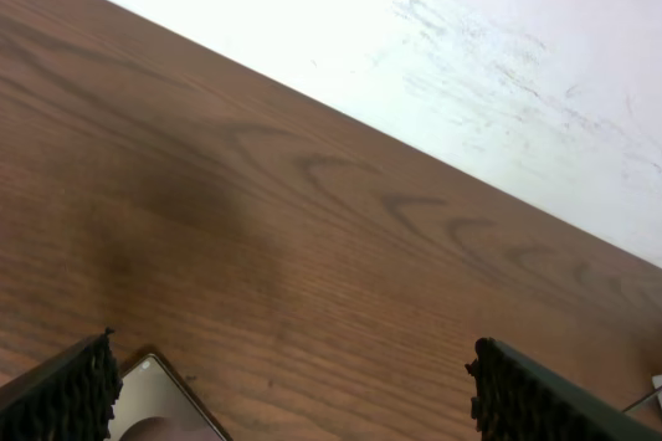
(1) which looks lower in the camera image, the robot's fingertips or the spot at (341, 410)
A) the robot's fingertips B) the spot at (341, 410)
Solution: B)
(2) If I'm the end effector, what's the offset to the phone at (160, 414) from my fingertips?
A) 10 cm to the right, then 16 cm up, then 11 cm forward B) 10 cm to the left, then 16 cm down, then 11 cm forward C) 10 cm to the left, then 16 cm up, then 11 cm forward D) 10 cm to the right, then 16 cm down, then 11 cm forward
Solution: B)
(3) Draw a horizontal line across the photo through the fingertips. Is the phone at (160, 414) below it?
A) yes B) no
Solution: A)
